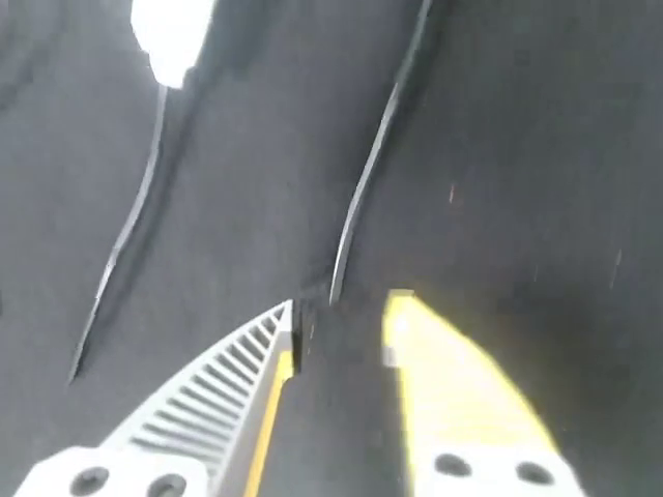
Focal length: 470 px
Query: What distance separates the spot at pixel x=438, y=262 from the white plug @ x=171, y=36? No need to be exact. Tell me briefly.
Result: Best guess: 12 centimetres.
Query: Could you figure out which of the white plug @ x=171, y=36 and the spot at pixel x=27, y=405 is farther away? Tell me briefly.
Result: The spot at pixel x=27, y=405, by depth.
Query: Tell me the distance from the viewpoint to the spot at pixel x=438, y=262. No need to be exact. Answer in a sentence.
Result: I'd estimate 18 centimetres.
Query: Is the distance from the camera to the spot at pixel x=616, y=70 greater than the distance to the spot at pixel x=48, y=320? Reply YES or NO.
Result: NO
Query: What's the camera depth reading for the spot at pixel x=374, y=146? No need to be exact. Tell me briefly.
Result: About 17 centimetres from the camera.
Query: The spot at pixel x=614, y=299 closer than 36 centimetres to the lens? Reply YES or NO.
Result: YES
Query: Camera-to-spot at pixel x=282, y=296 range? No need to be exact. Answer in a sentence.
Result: It's 19 centimetres away.
